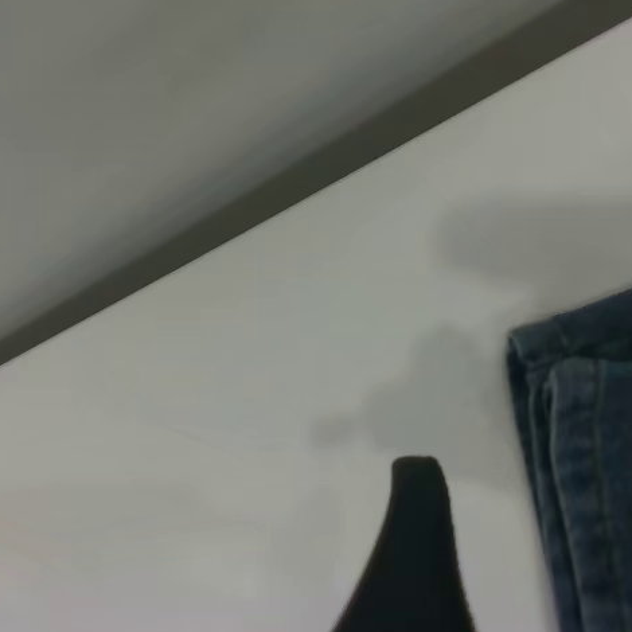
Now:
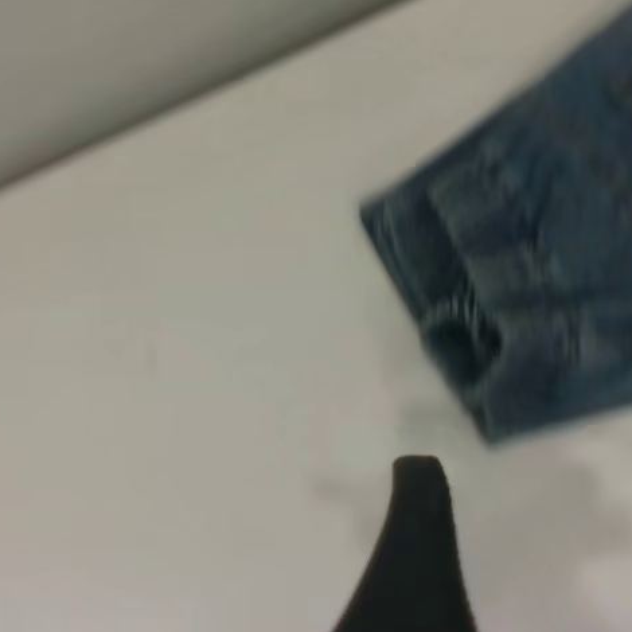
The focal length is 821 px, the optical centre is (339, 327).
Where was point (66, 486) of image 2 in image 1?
out of view
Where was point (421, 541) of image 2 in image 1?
on the gripper
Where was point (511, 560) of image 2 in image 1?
out of view
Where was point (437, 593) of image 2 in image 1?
on the gripper
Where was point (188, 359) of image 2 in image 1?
out of view
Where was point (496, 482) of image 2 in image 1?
out of view
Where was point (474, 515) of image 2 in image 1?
out of view
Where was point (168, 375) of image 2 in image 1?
out of view
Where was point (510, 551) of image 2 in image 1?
out of view
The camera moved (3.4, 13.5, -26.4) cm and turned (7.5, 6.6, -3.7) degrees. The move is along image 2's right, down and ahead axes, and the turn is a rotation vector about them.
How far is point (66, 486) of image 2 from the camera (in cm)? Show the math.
Same point in image 1: out of view, so can't triangulate
Estimated depth ≈ 48.3 cm
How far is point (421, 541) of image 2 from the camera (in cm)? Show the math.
Same point in image 1: it moves with the camera, so can't triangulate
Estimated depth ≈ 10.0 cm
